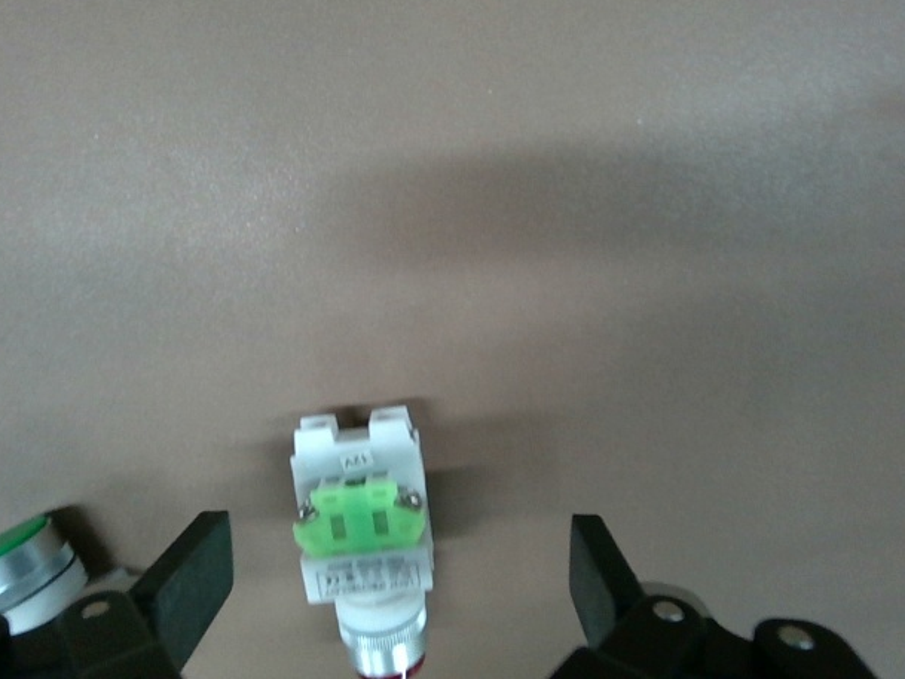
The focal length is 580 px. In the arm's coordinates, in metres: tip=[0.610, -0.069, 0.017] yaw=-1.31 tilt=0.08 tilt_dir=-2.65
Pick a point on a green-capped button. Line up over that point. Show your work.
Green-capped button: at (11, 538)
Going straight down, the gripper lands at: (401, 546)
Offset right in the picture ≈ -0.117 m
Offset up in the picture ≈ 0.000 m
Picture right, in the arm's axes = (cos(yaw), sin(yaw)) = (cos(-1.31), sin(-1.31)) = (0.258, -0.966)
Picture up, in the arm's axes = (-sin(yaw), cos(yaw)) = (0.966, 0.258)
Move = offset right * picture right + offset up * picture up = -0.117 * (0.258, -0.966) + 0.000 * (0.966, 0.258) = (-0.030, 0.113) m
Goal = tip + move = (0.610, -0.069) + (-0.030, 0.113) = (0.580, 0.044) m
Length of the move = sqrt((-0.030)^2 + 0.113^2) = 0.117 m
Lined up before moving (within 0.02 m)? 0.117 >= 0.02, so no
